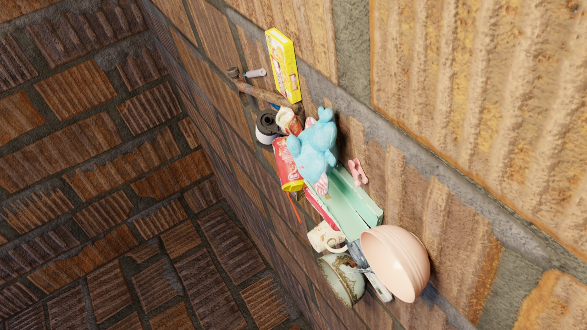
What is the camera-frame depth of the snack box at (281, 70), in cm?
90.1
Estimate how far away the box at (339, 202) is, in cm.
91.0
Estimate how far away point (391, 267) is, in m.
0.746
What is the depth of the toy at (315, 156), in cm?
84.5
